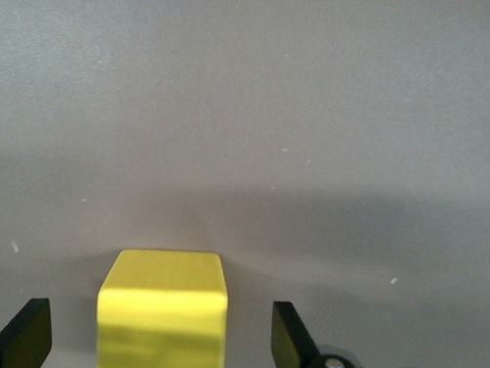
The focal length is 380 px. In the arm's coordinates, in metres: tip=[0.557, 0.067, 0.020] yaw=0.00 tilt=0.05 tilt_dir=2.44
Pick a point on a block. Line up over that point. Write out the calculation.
Block: pixel (162, 303)
Where the gripper would land: (164, 310)
Offset right in the image ~ 0.001 m
Offset up in the image ~ 0.011 m
Image right, in the arm's axes = (cos(yaw), sin(yaw)) = (cos(0.00), sin(0.00)) = (1.000, 0.000)
Image up, in the arm's axes = (-sin(yaw), cos(yaw)) = (0.000, 1.000)
Move = offset right * image right + offset up * image up = 0.001 * (1.000, 0.000) + 0.011 * (0.000, 1.000) = (0.001, 0.011) m
Target = tip + move = (0.557, 0.067) + (0.001, 0.011) = (0.558, 0.078) m
Distance to move = sqrt(0.001**2 + 0.011**2) = 0.011 m
Lined up to begin with (within 0.02 m)? 0.011 < 0.02, so yes
